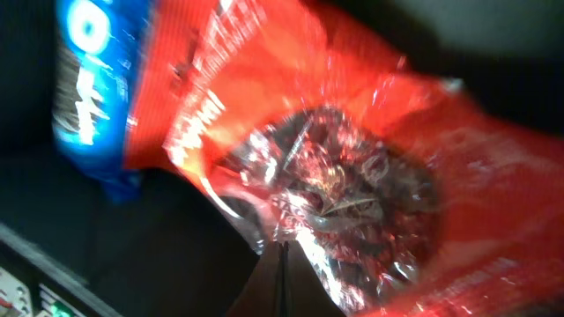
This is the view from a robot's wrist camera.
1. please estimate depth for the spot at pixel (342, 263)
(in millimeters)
97 millimeters.
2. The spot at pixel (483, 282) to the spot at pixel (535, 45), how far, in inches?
2.9 inches.
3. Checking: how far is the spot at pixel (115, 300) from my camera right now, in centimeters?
10.3 centimeters.
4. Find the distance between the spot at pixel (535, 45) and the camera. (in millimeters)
89 millimeters.
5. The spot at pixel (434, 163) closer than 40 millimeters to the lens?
No.
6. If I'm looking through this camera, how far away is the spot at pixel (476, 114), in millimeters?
77 millimeters.
